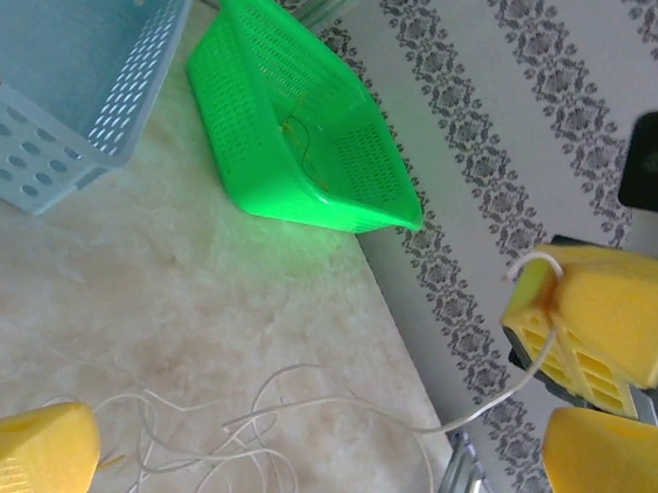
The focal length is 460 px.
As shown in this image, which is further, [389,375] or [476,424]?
[476,424]

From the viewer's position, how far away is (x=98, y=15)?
0.40 metres

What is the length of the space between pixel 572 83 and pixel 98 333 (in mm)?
655

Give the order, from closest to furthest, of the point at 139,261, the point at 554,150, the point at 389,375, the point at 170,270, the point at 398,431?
the point at 139,261
the point at 170,270
the point at 398,431
the point at 389,375
the point at 554,150

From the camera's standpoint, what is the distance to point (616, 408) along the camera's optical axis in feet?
0.50

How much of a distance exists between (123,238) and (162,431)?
5.45 inches

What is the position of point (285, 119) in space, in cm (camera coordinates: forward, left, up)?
(64.6, 6.1, 17.7)

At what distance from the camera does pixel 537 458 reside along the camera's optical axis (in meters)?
0.69

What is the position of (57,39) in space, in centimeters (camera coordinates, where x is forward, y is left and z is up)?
(35.0, 20.9, 16.0)

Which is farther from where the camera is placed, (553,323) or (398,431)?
(398,431)

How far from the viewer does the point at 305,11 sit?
0.76 meters

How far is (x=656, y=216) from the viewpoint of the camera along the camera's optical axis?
0.651 feet

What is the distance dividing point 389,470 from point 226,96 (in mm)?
427

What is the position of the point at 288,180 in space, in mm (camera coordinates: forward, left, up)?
(401, 35, 58)

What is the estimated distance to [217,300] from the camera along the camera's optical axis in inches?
15.17

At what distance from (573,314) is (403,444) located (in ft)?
1.55

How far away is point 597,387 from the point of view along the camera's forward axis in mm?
151

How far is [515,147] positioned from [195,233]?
19.35 inches

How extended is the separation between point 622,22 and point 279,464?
0.67 m

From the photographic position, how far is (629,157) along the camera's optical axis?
0.655 feet

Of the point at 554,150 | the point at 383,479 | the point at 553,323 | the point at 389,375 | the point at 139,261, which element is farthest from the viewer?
the point at 554,150

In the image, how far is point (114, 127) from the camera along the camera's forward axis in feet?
0.95
